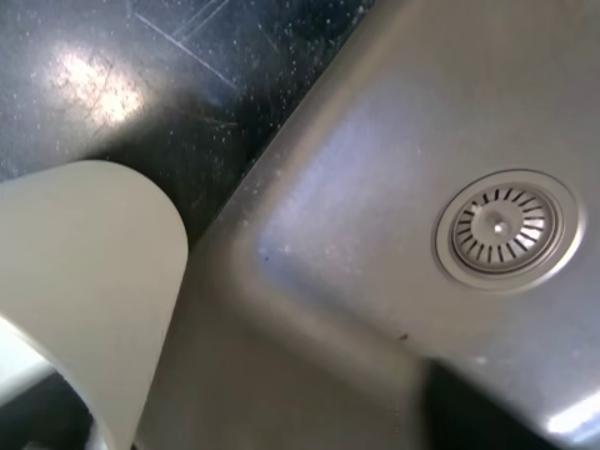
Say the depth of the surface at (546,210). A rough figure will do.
approximately 14 cm
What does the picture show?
A stainless steel sink with a round strainer sits beside a dark speckled countertop, with a curved pale object at the left.
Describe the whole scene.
A metal sink basin with a round slotted strainer fills the right side of the view, next to a dark, scratched, speckled countertop at the upper left. A smooth, curved off-white object reaches in from the left edge. A blurry dark shape is at the bottom, and light reflects off the counter and the sink.
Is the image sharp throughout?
No, it's somewhat soft and blurry in places
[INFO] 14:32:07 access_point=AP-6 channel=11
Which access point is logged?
AP-6
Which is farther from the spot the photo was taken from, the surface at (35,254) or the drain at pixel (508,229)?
the drain at pixel (508,229)
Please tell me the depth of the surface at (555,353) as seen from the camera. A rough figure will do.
approximately 17 cm
